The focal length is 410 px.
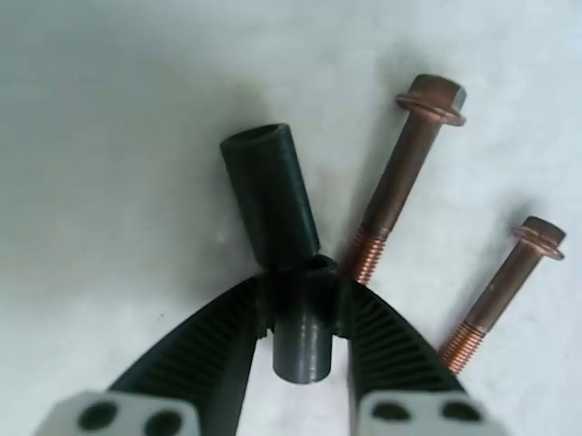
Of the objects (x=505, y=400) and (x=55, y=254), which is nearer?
(x=55, y=254)

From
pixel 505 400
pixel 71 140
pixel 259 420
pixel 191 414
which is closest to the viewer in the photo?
pixel 191 414

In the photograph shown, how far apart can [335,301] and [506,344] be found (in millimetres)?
105

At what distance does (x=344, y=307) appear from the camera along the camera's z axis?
4.48 inches

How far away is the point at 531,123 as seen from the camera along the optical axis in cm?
15.5

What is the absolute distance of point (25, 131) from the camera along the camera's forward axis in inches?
3.59

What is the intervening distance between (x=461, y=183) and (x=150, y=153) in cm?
10.6

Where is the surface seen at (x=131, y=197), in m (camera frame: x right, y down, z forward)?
(-0.043, -0.005, 0.105)

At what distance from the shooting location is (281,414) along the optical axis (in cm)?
14.5

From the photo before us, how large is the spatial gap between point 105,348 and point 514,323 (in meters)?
0.159

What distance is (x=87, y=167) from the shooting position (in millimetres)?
99

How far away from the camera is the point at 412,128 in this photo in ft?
0.414

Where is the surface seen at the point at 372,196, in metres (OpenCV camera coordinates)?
(0.024, -0.007, 0.135)

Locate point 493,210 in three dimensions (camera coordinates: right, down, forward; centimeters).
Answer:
(7.4, -0.3, 15.8)

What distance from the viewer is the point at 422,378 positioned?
8.4 cm

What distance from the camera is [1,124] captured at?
0.291 feet

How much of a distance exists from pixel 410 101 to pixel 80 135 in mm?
90

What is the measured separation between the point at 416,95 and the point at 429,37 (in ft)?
0.069

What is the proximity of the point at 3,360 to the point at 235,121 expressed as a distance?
0.084m

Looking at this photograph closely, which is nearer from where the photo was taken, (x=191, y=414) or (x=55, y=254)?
(x=191, y=414)

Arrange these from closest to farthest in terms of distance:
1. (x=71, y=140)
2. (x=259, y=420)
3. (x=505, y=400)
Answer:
(x=71, y=140)
(x=259, y=420)
(x=505, y=400)

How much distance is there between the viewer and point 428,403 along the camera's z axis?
0.249 feet

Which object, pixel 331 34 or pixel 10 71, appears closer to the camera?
pixel 10 71
